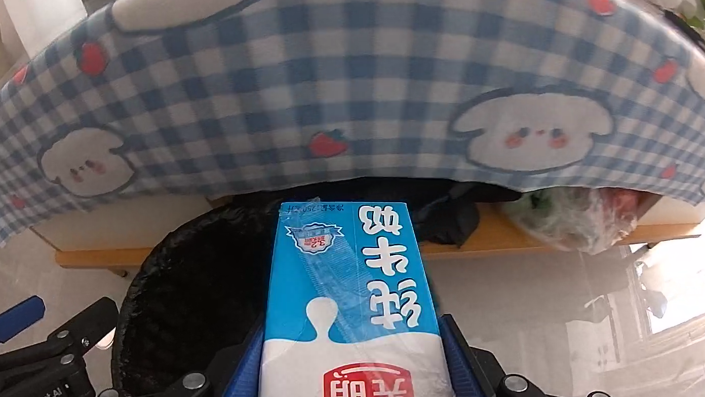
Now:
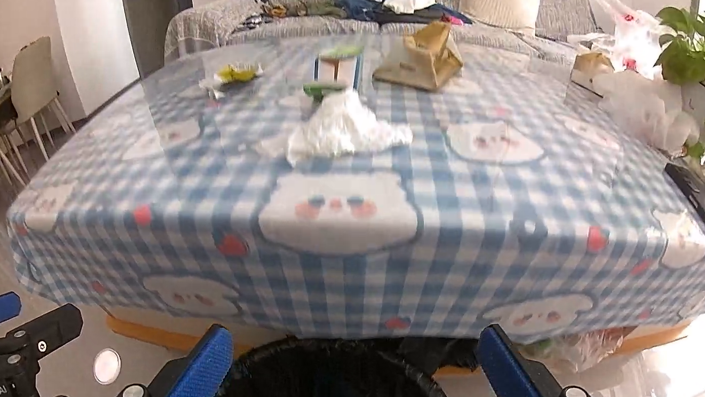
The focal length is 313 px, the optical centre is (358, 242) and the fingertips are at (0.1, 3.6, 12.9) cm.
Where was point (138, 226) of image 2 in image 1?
[17, 88]
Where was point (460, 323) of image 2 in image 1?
[424, 140]
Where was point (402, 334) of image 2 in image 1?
[345, 172]
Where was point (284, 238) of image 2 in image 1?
[140, 20]
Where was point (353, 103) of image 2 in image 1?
out of view
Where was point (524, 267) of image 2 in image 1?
[498, 19]
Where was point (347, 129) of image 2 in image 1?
out of view
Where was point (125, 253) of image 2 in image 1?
[17, 133]
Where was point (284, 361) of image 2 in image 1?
[210, 244]
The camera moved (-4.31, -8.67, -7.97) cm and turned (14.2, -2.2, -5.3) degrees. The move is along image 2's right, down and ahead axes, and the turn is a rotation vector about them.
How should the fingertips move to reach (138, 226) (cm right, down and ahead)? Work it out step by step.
Same point in image 1: (17, 88)
Lens distortion: too large to triangulate
Depth ~ 20.1 cm
Right of the camera ~ -17.4 cm
Down from the camera ~ -1.3 cm
Offset = (right, down, depth) - fingertips = (-17.4, -1.3, 20.1) - (0.1, 3.6, 12.9) = (-17.5, -4.9, 7.2) cm
Would the fingertips close on that exact spot? no
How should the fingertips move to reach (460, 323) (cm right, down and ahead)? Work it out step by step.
Same point in image 1: (424, 140)
Lens distortion: too large to triangulate
Depth ~ 27.3 cm
Right of the camera ~ 9.4 cm
Down from the camera ~ 7.4 cm
Offset = (right, down, depth) - fingertips = (9.4, 7.4, 27.3) - (0.1, 3.6, 12.9) = (9.3, 3.8, 14.4) cm
Would the fingertips close on that exact spot? no
